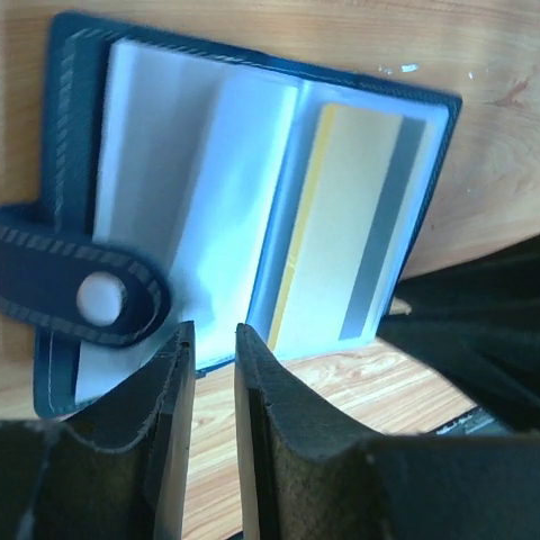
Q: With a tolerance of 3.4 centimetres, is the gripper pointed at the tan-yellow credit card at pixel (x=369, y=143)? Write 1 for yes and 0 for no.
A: 0
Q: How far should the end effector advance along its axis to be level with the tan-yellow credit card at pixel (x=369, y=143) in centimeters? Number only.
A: 5.2
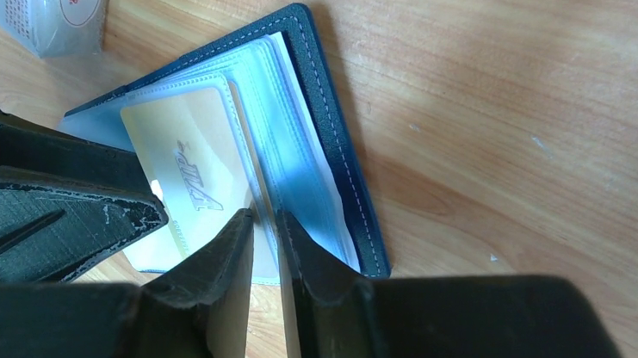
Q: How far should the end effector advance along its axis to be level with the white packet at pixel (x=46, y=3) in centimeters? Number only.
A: 5.8
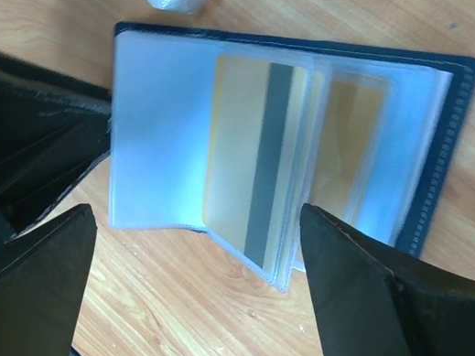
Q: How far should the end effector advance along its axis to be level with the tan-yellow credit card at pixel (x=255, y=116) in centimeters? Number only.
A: 3.8
